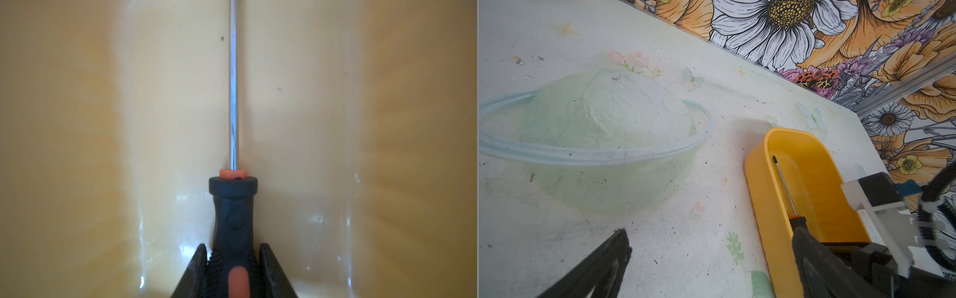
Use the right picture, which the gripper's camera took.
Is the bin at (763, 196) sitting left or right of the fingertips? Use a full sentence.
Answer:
Horizontally, the bin at (763, 196) is offset from the gripper to the right.
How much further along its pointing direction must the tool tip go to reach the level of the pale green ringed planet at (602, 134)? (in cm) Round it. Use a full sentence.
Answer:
Along the gripper's pointing direction, the pale green ringed planet at (602, 134) lies ahead of the fingertips by 13 cm.
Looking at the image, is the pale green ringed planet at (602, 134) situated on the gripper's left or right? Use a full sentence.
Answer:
Compared with the jaws, the pale green ringed planet at (602, 134) is off to the left.
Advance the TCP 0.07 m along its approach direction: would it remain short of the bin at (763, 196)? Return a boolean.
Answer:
True
